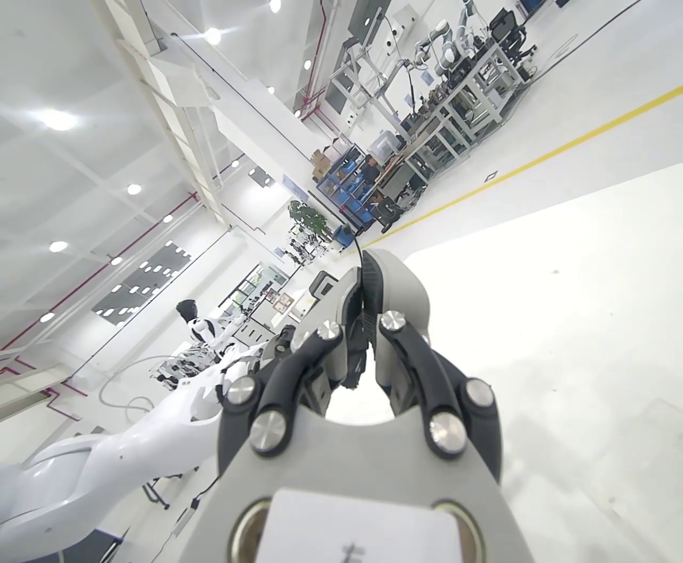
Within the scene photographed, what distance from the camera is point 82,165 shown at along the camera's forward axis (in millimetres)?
4131

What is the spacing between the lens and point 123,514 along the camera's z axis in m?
3.36

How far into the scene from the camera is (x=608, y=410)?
0.737ft

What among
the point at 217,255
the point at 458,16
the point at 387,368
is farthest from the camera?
the point at 217,255

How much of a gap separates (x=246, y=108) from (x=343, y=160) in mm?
2033

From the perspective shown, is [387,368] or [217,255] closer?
[387,368]

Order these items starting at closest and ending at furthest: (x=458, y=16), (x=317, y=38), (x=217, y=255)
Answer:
(x=458, y=16)
(x=317, y=38)
(x=217, y=255)

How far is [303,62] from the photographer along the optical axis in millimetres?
5676

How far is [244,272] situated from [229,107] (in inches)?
155.90

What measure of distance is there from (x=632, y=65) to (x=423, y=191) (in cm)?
247.8

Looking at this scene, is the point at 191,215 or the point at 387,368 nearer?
the point at 387,368

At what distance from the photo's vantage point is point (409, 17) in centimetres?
422.2

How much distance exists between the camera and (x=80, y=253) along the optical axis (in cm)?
512.5

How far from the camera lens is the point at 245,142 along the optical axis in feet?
15.10

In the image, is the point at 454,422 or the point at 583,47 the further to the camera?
the point at 583,47

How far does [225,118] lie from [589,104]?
511.6 centimetres

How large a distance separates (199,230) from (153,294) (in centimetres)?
196.3

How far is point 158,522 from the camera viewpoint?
281.2cm

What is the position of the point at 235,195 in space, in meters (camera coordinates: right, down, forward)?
(-3.480, -1.867, 6.498)

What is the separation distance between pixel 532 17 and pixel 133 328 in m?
10.70

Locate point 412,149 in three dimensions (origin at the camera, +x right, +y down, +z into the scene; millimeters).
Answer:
(857, -1932, 3999)

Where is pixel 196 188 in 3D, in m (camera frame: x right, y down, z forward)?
(-4.572, -2.053, 6.544)

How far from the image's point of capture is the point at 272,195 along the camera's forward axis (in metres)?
6.63
